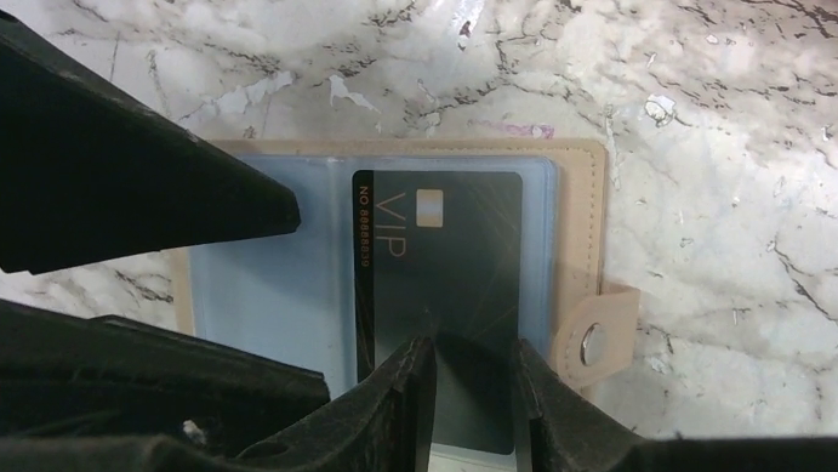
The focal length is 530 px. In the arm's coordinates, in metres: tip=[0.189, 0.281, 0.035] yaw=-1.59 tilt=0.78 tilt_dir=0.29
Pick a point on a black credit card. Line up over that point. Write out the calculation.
Black credit card: at (438, 219)
Spot straight below the gripper: (484, 338)
Offset right in the picture ≈ -0.014 m
Offset up in the picture ≈ 0.037 m
Picture right, in the arm's axes = (cos(yaw), sin(yaw)) = (cos(-1.59), sin(-1.59)) = (-0.019, -1.000)
Picture up, in the arm's axes = (-sin(yaw), cos(yaw)) = (1.000, -0.019)
Move = offset right × picture right + offset up × picture up = -0.014 × (-0.019, -1.000) + 0.037 × (1.000, -0.019) = (0.037, 0.013) m
Goal = tip + move = (0.189, 0.281) + (0.037, 0.013) = (0.226, 0.294) m
Length of the move = √(0.037² + 0.013²) = 0.039 m
Lined up already (within 0.02 m)? 0.039 ≥ 0.02, so no
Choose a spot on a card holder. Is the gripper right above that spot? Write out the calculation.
Card holder: at (594, 316)
Spot straight below the gripper: (484, 338)
Offset right in the picture ≈ 0.033 m
Offset up in the picture ≈ 0.010 m
Picture right, in the arm's axes = (cos(yaw), sin(yaw)) = (cos(-1.59), sin(-1.59)) = (-0.019, -1.000)
Picture up, in the arm's axes = (-sin(yaw), cos(yaw)) = (1.000, -0.019)
Move = offset right × picture right + offset up × picture up = 0.033 × (-0.019, -1.000) + 0.010 × (1.000, -0.019) = (0.009, -0.033) m
Goal = tip + move = (0.189, 0.281) + (0.009, -0.033) = (0.198, 0.248) m
Length of the move = √(0.009² + (-0.033)²) = 0.034 m
Lined up (within 0.02 m)? 0.034 ≥ 0.02, so no
